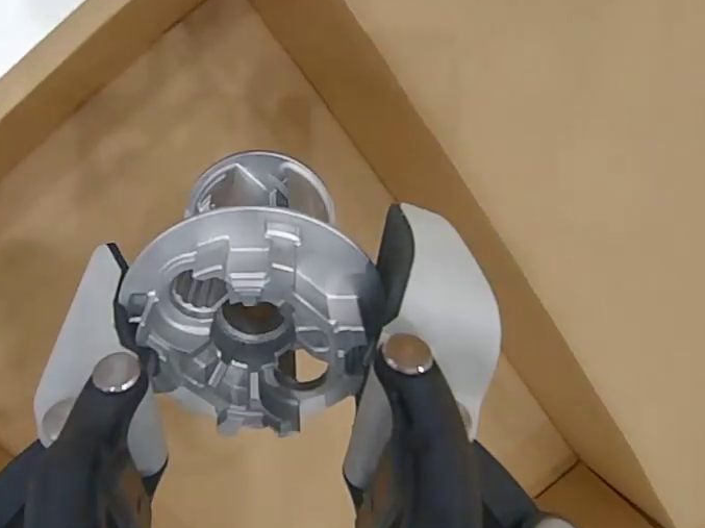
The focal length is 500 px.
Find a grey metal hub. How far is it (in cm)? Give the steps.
Pixel: (255, 278)
Edge pixels: (158, 358), (349, 238)
Apparent size = sqrt((349 - 158)**2 + (358 - 238)**2) = 226 px
Actual size ~ 4.9 cm
Distance from the camera = focal length * actual size / apparent size = 500 * 4.9 / 226 = 10.8 cm
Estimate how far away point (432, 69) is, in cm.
14.6
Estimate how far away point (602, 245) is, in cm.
16.4
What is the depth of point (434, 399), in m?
0.078
